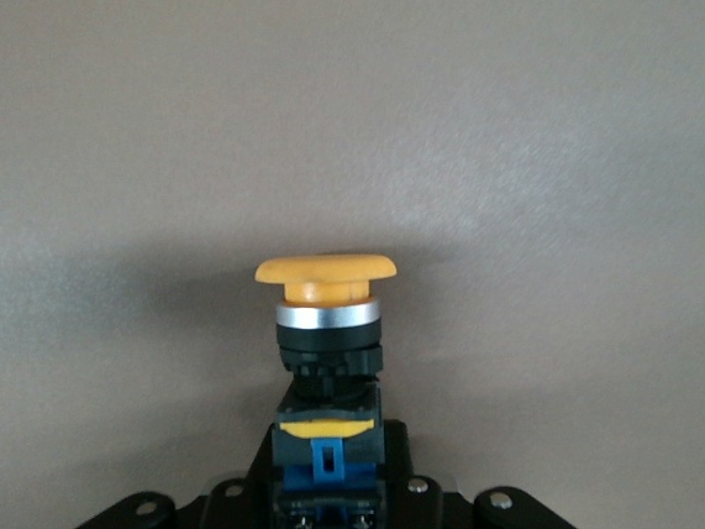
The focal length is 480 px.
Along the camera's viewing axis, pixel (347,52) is 0.152 m out.
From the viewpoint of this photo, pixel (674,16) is 0.148 m away.
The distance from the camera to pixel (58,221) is 0.158 m.
